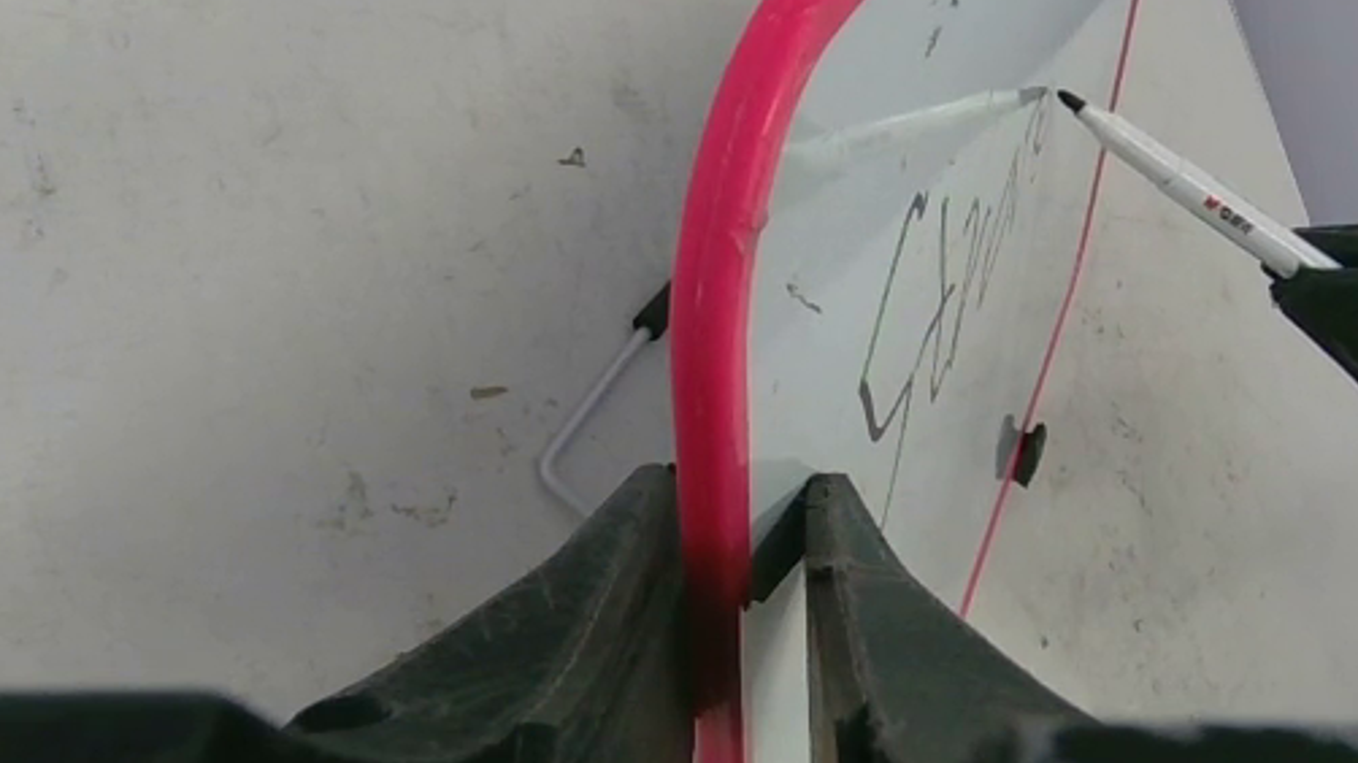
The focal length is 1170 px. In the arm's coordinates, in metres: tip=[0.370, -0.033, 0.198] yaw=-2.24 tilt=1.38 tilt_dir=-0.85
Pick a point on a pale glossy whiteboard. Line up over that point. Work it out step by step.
Pale glossy whiteboard: pixel (888, 204)
Going straight down, the gripper lands at: (219, 666)
Error right in the picture ≈ 0.003 m
Error up in the picture ≈ 0.033 m
Picture right, in the arm's axes = (cos(yaw), sin(yaw)) = (cos(-2.24), sin(-2.24)) = (-0.620, -0.784)
Picture up, in the arm's axes = (-sin(yaw), cos(yaw)) = (0.784, -0.620)
Move = error right * picture right + error up * picture up = 0.003 * (-0.620, -0.784) + 0.033 * (0.784, -0.620) = (0.024, -0.023) m
New position = tip + move = (0.370, -0.033) + (0.024, -0.023) = (0.394, -0.056) m
Distance to move = sqrt(0.024^2 + (-0.023)^2) = 0.033 m
Lined up before moving (within 0.02 m)? 0.033 >= 0.02, so no
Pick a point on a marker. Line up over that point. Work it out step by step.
Marker: pixel (1280, 250)
Going straight down, the gripper lands at: (219, 666)
Error right in the picture ≈ 0.172 m
Error up in the picture ≈ 0.102 m
Picture right, in the arm's axes = (cos(yaw), sin(yaw)) = (cos(-2.24), sin(-2.24)) = (-0.620, -0.784)
Picture up, in the arm's axes = (-sin(yaw), cos(yaw)) = (0.784, -0.620)
Move = error right * picture right + error up * picture up = 0.172 * (-0.620, -0.784) + 0.102 * (0.784, -0.620) = (-0.027, -0.198) m
New position = tip + move = (0.370, -0.033) + (-0.027, -0.198) = (0.343, -0.231) m
Distance to move = sqrt((-0.027)^2 + (-0.198)^2) = 0.200 m
Lined up before moving (within 0.02 m)? 0.200 >= 0.02, so no
